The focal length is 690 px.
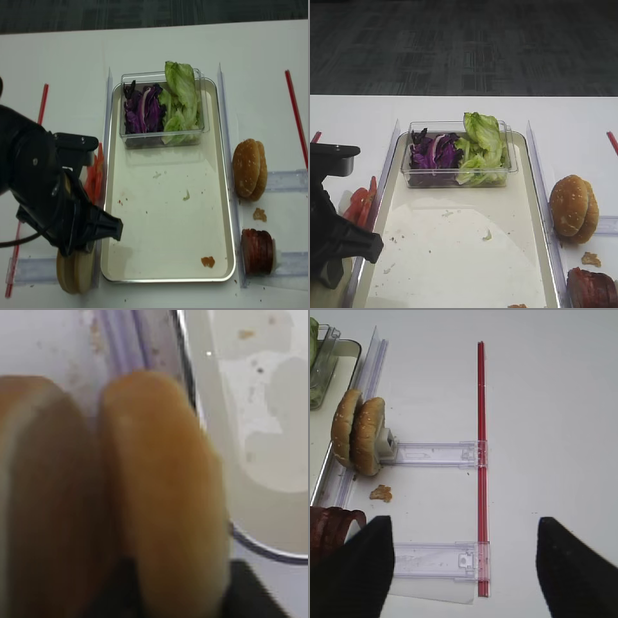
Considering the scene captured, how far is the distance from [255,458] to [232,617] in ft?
0.35

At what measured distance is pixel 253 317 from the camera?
0.18m

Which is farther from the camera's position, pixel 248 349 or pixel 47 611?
pixel 248 349

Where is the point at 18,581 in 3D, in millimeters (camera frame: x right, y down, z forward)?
(-22, 19, 115)

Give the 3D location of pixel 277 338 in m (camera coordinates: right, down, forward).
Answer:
(0.034, -0.034, 0.187)

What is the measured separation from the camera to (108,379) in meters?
0.19

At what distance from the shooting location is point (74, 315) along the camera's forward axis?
0.600ft

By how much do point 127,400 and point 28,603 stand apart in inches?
1.51

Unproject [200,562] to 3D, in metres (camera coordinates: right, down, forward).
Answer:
(0.007, 0.015, 0.103)

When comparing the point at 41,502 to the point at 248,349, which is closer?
the point at 41,502

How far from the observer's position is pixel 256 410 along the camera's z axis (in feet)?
0.64

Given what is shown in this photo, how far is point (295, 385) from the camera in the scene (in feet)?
0.63

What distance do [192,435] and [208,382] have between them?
80mm

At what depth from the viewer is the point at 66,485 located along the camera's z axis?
5.51 inches

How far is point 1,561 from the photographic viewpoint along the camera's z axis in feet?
0.36

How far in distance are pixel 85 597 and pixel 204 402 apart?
71 millimetres

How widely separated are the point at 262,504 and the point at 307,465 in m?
0.02

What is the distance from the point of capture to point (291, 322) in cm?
18.5

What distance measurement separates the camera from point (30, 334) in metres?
0.18

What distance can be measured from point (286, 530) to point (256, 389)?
41 millimetres
